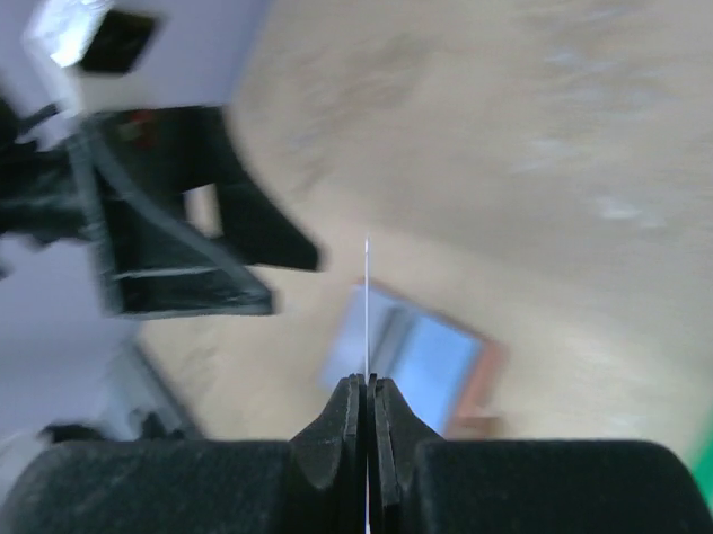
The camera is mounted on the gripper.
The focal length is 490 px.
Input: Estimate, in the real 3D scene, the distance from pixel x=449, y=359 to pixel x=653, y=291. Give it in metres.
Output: Roughly 0.139 m
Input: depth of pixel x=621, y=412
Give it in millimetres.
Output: Roughly 272 mm
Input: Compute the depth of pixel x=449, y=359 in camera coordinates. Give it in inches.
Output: Roughly 13.7 in
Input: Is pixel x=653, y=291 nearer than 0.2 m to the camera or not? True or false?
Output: False
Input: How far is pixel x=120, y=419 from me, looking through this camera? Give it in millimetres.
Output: Roughly 740 mm
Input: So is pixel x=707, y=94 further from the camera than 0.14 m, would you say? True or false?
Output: True
